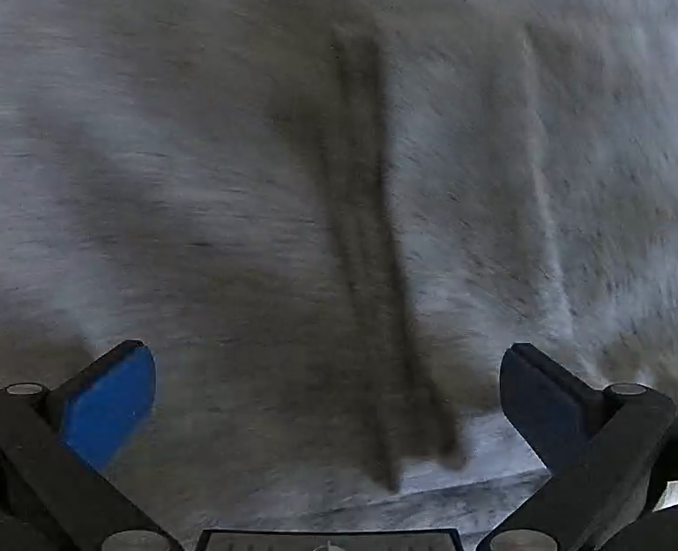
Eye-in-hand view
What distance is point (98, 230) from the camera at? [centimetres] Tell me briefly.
Roughly 17.3 cm.
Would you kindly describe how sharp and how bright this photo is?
The photo is dim, and most of the scene is blurry.
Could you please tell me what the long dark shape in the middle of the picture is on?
The long dark shape is on a greyish surface that looks like fabric.
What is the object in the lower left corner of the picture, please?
A black gripper finger with a blue pad
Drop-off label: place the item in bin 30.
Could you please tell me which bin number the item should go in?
The item should go in bin 30.
